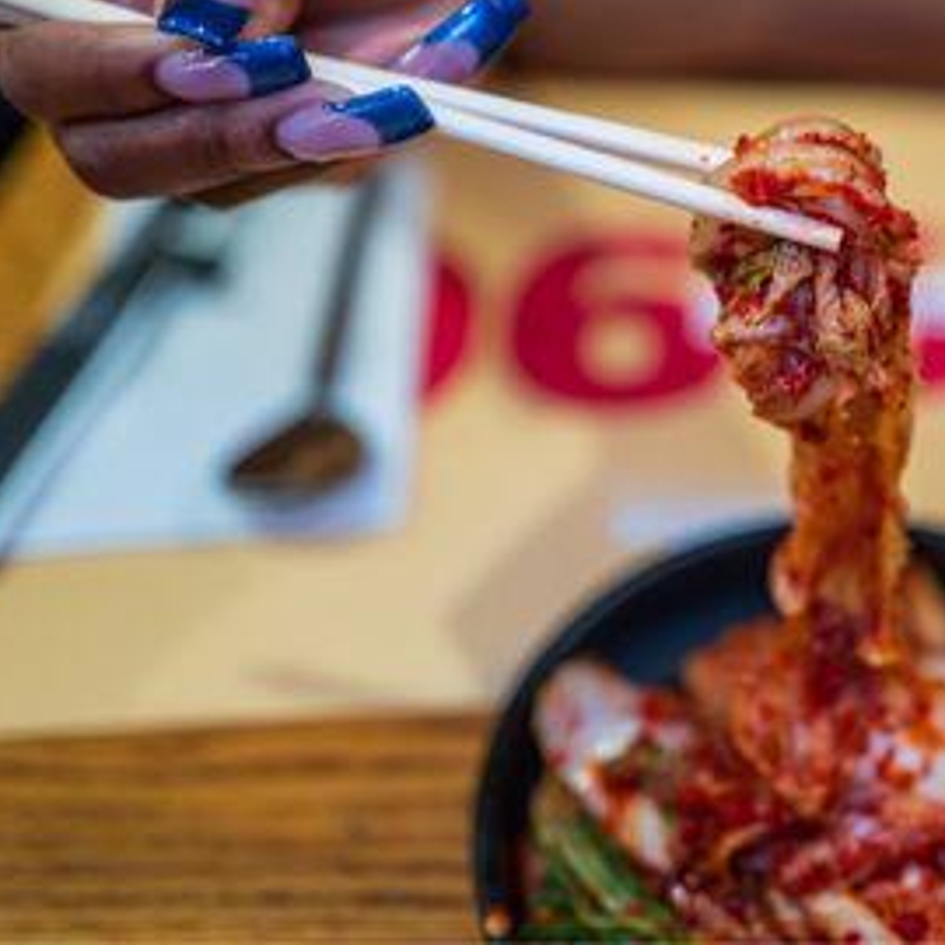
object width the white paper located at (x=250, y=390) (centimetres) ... 10
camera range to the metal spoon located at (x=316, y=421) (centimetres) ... 51
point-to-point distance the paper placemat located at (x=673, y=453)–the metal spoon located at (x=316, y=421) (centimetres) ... 9
